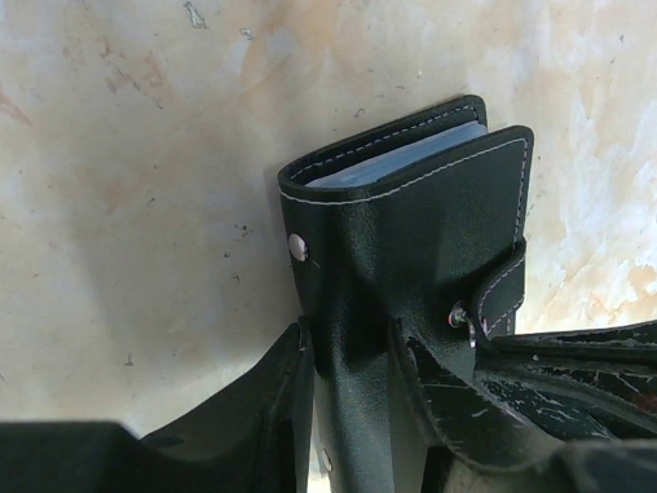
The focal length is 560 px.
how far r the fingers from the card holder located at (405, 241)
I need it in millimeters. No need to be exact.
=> 30 millimeters
